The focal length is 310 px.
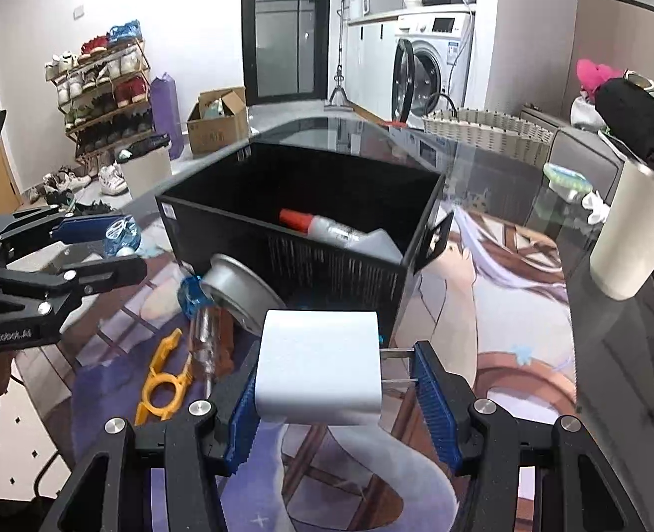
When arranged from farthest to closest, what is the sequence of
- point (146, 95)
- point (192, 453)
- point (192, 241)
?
point (146, 95)
point (192, 241)
point (192, 453)

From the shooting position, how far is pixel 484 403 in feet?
0.236

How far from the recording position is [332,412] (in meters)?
0.090

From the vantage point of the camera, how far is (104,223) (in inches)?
6.93

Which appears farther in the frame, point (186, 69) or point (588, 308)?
point (186, 69)

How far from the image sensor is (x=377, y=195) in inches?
9.58

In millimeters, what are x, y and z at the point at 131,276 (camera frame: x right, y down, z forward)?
(-114, 6, 150)

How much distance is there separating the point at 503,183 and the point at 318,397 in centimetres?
42.4

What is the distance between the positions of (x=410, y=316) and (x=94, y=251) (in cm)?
32.8

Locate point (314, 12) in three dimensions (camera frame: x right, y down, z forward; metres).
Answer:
(-0.145, -2.269, 2.025)

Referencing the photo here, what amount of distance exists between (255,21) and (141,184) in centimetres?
198.4

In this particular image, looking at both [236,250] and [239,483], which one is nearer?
[239,483]

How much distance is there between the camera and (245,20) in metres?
1.925

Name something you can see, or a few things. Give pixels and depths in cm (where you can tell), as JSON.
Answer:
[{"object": "yellow plastic clip", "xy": [163, 382], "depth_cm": 16.0}, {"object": "cream tumbler", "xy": [636, 238]}, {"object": "wicker basket", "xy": [492, 128]}, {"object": "steel bowl", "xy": [243, 290], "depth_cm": 15.6}, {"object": "bottle", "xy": [121, 235], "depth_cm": 16.4}, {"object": "white plug adapter", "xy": [320, 367], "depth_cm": 9.6}]

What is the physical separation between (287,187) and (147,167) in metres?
1.093

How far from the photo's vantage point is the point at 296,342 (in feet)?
0.337

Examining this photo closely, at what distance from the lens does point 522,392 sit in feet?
0.494

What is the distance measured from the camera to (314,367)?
9.6cm
